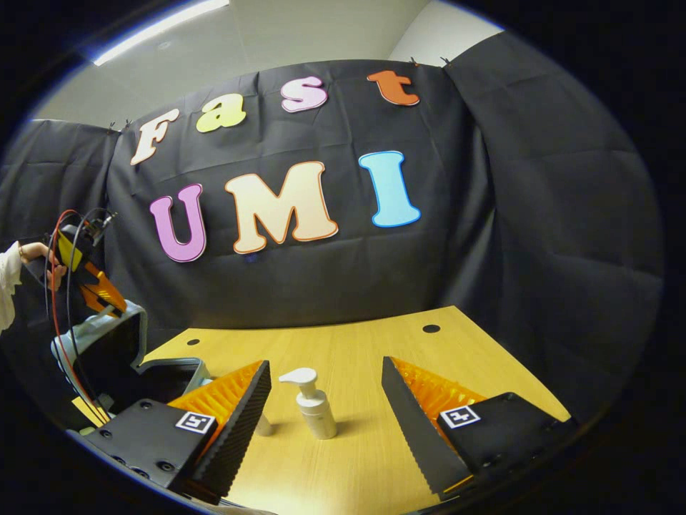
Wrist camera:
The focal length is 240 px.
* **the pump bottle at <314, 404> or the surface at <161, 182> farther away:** the surface at <161, 182>
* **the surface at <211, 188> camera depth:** 75.3cm
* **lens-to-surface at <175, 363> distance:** 39.0cm
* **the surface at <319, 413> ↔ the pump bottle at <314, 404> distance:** 2.6cm
